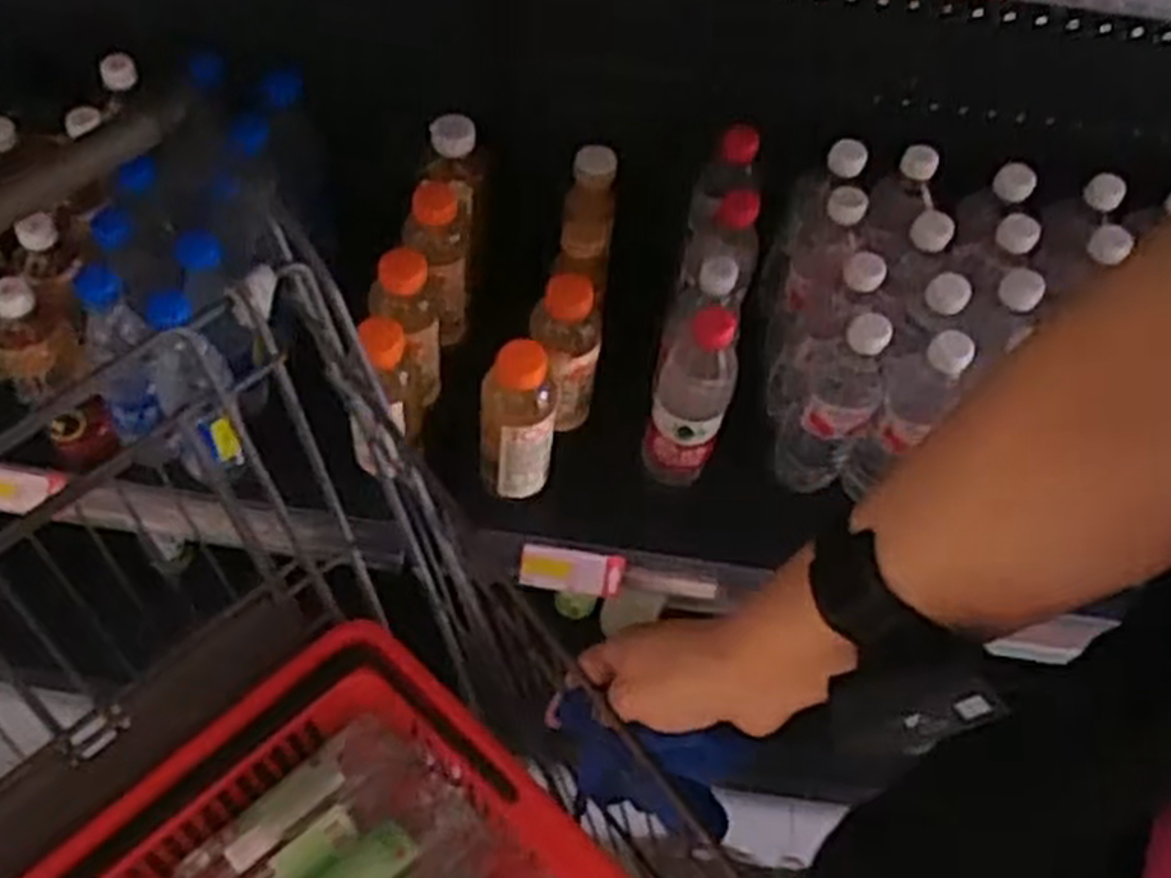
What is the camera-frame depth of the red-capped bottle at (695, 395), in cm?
99.7
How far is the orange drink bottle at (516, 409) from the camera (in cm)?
97.1
